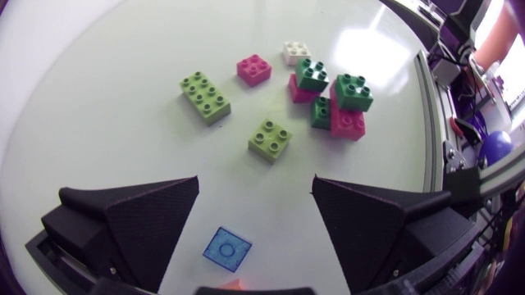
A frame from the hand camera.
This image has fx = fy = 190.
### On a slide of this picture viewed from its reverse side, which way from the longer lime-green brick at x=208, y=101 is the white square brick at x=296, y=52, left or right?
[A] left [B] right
[A]

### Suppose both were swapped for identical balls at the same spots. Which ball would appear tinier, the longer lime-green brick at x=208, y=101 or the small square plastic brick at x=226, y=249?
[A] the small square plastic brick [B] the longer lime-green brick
[B]

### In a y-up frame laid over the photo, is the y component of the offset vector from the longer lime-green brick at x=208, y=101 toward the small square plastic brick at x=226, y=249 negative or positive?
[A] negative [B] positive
[A]

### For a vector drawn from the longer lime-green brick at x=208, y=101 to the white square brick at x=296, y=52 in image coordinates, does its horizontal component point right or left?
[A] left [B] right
[B]

